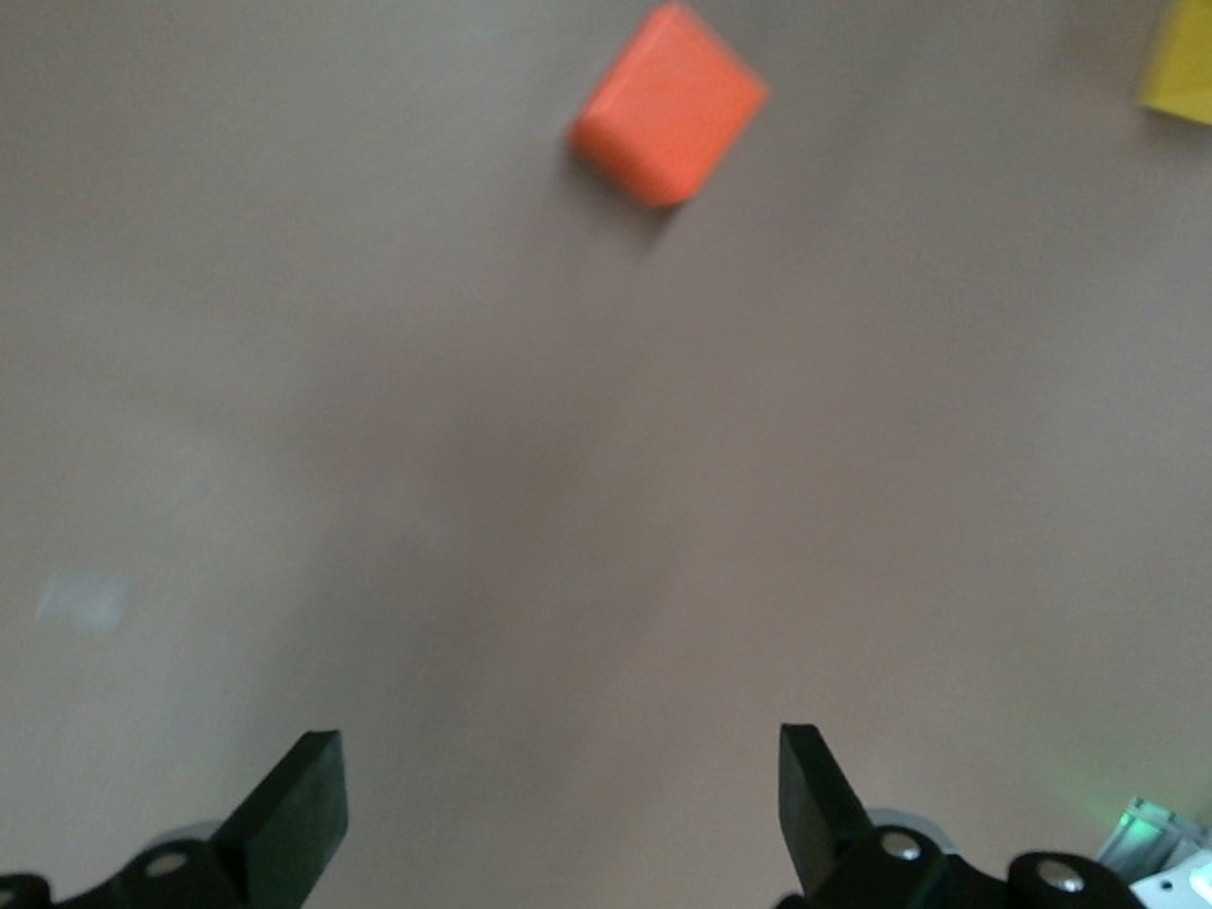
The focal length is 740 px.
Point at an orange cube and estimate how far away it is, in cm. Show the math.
Position in the image: (671, 129)
Edge pixels: (614, 184), (720, 40)
Apparent span = √((720 - 614)² + (184 - 40)²) = 179 px
True span ≈ 6.7 cm
Depth = focal length × true span / apparent span = 740 × 6.7 / 179 = 27.7 cm
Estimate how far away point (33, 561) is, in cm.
30.4
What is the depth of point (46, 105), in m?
0.263
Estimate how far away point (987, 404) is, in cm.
38.7
